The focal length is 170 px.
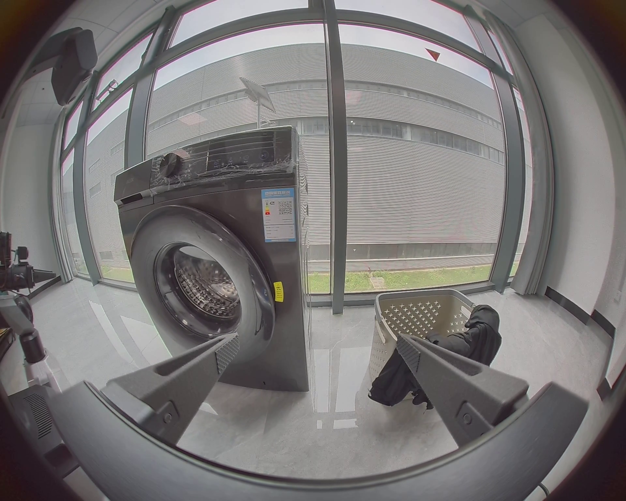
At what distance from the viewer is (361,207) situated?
96.9 centimetres

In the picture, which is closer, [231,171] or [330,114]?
[231,171]

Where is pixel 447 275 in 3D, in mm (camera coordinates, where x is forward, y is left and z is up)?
(1101, -1051, -197)

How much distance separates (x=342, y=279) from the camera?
94.0 cm

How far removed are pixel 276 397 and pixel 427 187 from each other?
1.351 meters

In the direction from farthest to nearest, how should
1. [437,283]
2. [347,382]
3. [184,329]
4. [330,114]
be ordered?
[437,283] > [330,114] > [347,382] > [184,329]

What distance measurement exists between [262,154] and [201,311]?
53.8 centimetres

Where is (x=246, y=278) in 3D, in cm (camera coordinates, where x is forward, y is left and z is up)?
(34.2, 14.1, -5.9)

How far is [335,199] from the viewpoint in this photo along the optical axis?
81.1 centimetres

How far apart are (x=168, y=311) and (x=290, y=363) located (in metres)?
0.428

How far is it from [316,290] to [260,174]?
924 millimetres

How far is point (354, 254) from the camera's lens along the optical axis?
106.0cm

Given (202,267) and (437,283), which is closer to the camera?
(202,267)

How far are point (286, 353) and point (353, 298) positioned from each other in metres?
0.735

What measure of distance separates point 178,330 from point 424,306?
91.4cm

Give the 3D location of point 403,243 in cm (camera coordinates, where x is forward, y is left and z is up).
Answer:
(102.9, -59.1, 4.4)

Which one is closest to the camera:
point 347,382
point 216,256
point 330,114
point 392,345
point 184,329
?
point 216,256

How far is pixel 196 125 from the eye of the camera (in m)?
0.818

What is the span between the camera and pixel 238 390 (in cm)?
52.3

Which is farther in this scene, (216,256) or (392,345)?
(392,345)

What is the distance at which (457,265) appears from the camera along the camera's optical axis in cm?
107.4

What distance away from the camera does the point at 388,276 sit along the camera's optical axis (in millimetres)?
1104

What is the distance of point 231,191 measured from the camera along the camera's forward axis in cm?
31.7
